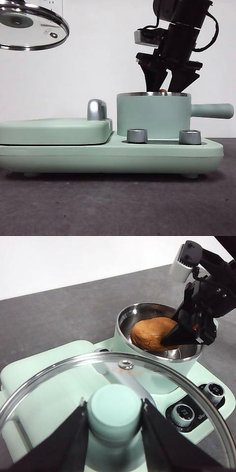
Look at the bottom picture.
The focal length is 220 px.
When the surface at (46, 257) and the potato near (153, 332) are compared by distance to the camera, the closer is the potato near (153, 332).
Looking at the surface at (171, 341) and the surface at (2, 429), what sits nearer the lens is the surface at (2, 429).
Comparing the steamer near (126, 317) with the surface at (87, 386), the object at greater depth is the steamer near (126, 317).
